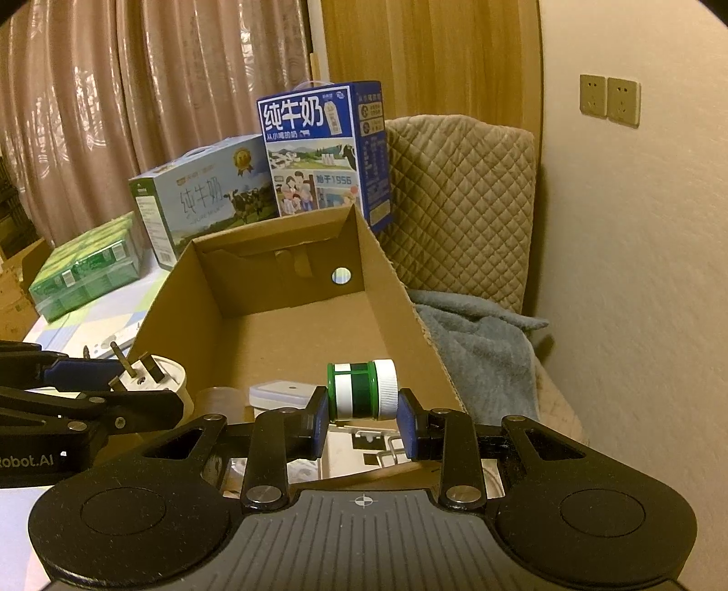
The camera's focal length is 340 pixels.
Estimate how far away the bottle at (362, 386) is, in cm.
14.9
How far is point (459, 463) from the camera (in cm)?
6.8
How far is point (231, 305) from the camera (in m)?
0.440
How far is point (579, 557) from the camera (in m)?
0.034
